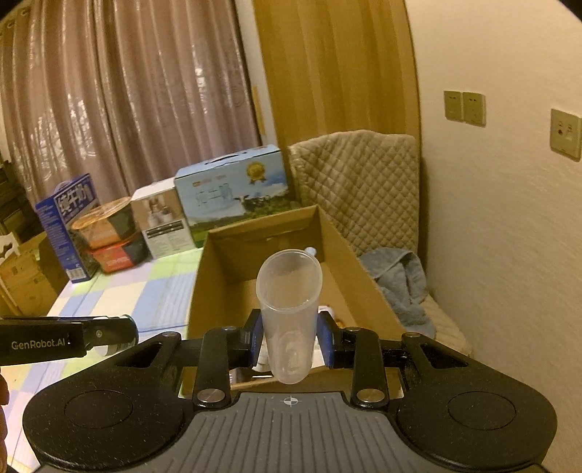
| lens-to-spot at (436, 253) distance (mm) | 923 |
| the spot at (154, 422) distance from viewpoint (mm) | 44 |
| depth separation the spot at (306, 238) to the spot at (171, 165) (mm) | 996 |
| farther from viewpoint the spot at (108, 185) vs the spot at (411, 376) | spot at (108, 185) |
